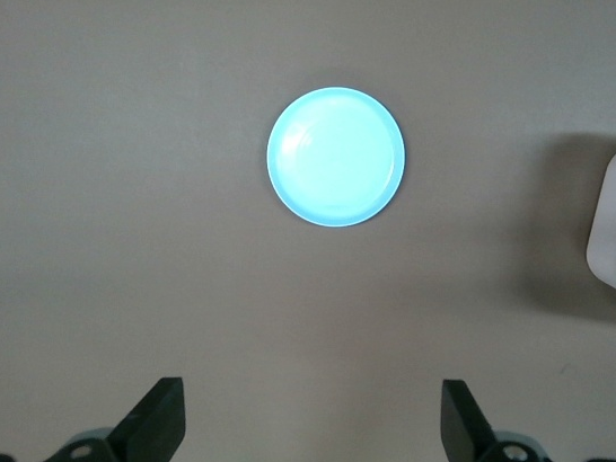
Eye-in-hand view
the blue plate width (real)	185 millimeters.
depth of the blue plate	600 millimeters.
